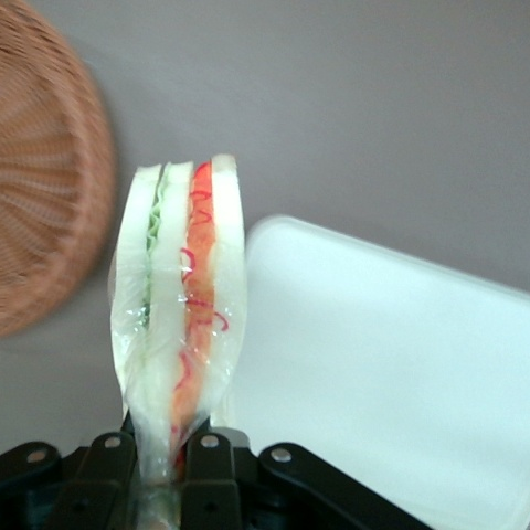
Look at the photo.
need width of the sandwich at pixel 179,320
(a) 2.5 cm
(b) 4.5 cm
(b)
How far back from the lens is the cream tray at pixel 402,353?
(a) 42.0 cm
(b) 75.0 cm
(a)
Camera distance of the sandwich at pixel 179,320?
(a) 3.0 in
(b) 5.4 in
(b)
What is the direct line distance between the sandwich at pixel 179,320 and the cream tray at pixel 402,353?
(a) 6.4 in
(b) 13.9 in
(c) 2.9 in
(b)
